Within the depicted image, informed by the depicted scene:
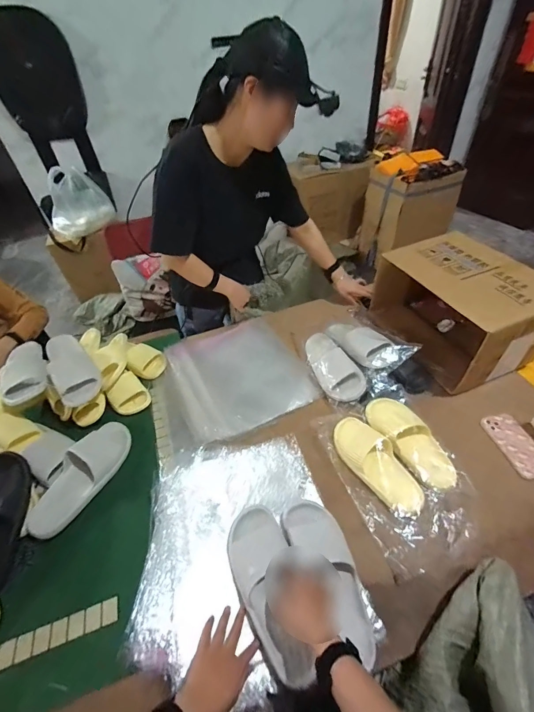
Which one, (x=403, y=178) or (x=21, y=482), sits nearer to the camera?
(x=21, y=482)

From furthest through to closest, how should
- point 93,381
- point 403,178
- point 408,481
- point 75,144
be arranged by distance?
point 75,144 → point 403,178 → point 93,381 → point 408,481

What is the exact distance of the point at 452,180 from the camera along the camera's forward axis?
1.753 m

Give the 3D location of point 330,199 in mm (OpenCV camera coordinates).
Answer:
(413, -1017, 2132)

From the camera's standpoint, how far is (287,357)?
41.75 inches

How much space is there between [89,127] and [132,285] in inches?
48.64

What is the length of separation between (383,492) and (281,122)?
2.858ft

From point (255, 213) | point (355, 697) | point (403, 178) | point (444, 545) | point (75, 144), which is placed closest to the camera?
point (355, 697)

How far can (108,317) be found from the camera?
211.7 cm

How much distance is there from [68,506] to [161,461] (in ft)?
0.679

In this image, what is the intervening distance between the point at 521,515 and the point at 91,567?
0.901 m

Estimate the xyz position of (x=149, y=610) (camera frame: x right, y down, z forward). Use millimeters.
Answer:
(-211, 457, 589)

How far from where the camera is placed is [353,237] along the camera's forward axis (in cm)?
239.1

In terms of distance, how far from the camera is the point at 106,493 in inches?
30.10

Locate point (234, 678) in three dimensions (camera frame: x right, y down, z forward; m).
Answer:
(-0.049, 0.488, 0.498)

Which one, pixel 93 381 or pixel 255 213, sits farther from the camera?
pixel 255 213

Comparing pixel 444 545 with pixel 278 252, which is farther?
pixel 278 252

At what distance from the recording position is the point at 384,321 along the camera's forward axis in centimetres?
109.5

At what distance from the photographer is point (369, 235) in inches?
81.50

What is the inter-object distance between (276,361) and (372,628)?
68.8cm

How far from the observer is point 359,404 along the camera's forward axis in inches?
33.67

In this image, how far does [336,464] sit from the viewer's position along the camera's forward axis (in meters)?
0.752

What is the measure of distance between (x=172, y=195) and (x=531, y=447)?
3.473 ft
